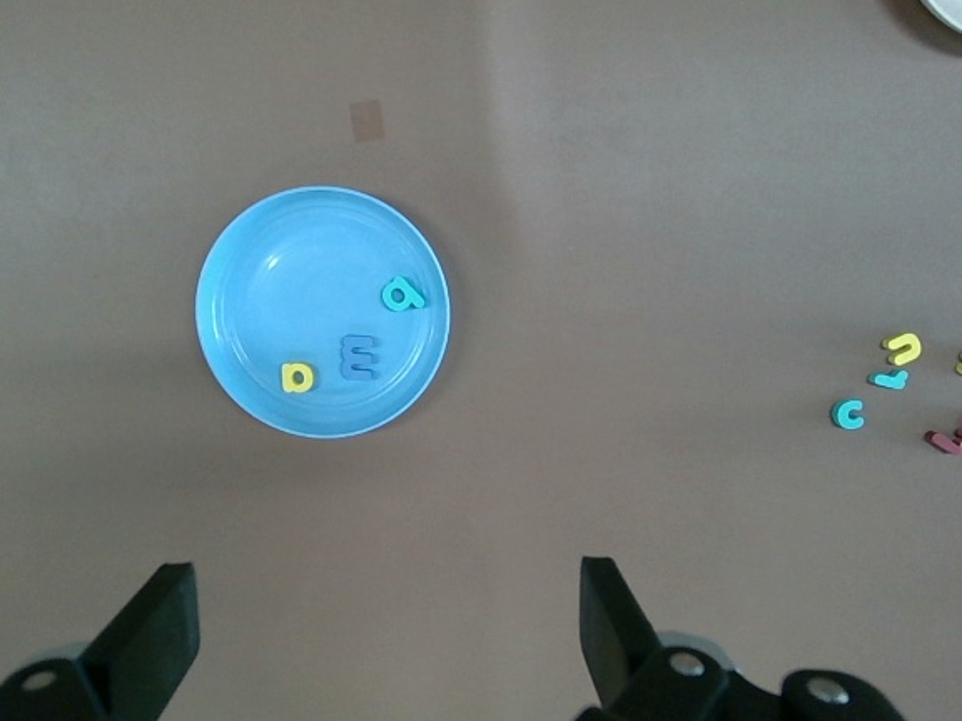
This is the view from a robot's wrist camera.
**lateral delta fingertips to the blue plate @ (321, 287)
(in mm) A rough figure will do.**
left 79

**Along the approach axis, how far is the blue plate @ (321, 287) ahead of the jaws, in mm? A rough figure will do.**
362

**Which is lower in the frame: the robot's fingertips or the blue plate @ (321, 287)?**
the robot's fingertips

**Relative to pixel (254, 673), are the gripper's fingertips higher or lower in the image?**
higher

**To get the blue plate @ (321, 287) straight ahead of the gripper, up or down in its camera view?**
up

